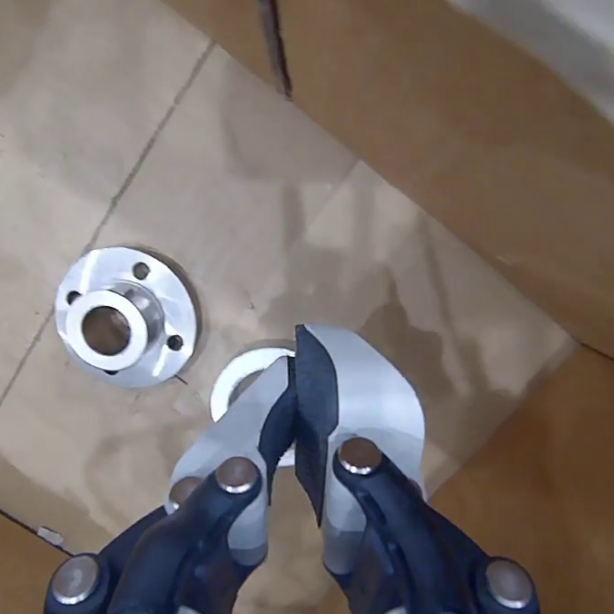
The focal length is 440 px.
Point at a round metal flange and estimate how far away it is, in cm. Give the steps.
Pixel: (126, 314)
Endpoints: (67, 271), (186, 361)
Size in pixels = sqrt((186 - 67)**2 + (361 - 271)**2) = 149 px
Real size ~ 5.8 cm
Depth = focal length * real size / size in pixels = 440 * 5.8 / 149 = 17.1 cm
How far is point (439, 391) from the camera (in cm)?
18.3
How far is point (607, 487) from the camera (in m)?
0.132
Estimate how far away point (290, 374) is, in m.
0.112
